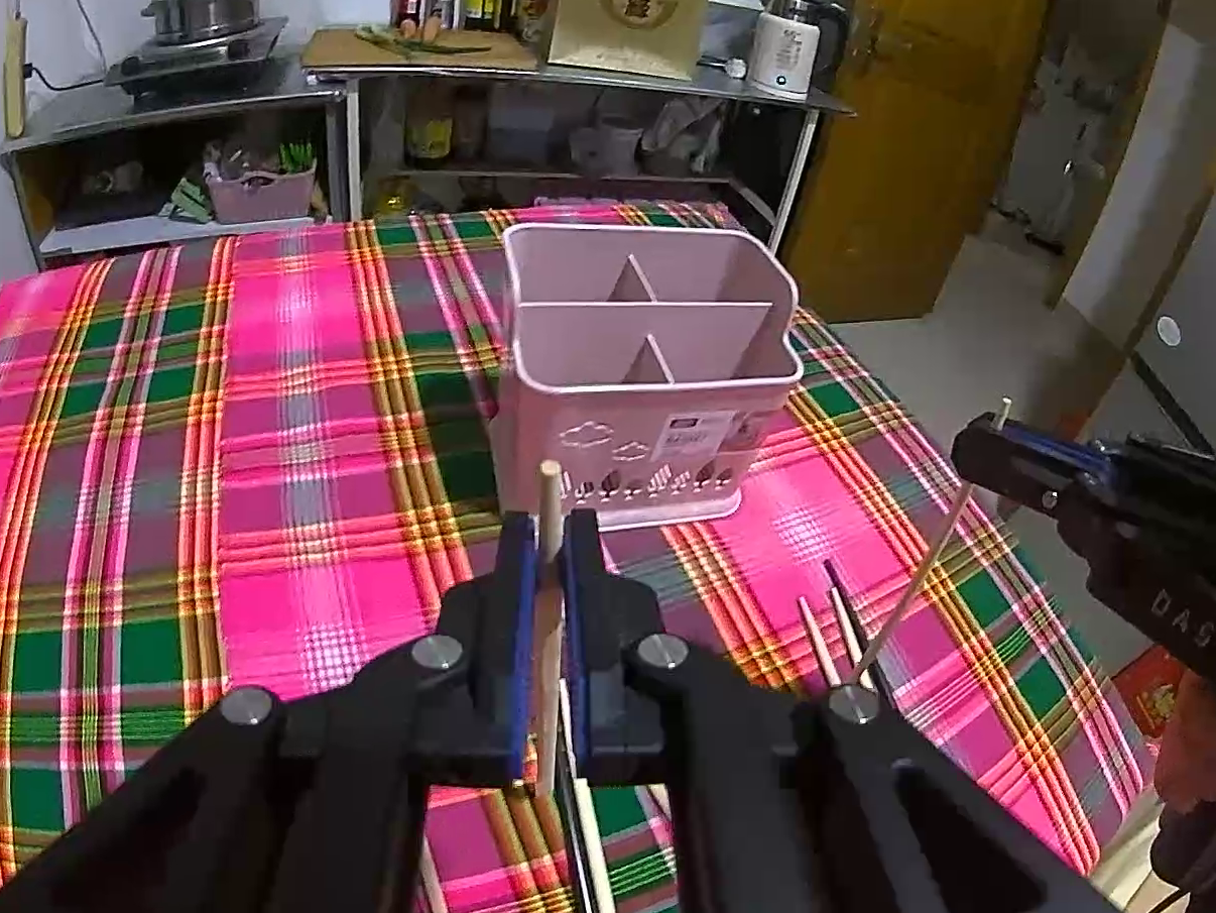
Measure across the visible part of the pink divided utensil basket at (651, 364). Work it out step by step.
Actual size ~ 16.7 cm
Edge pixels: (640, 525), (651, 228)
Size in the image = sqrt((651 - 640)**2 + (525 - 228)**2) = 297 px
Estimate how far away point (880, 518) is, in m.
0.364
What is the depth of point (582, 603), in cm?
9.1
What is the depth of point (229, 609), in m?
0.272
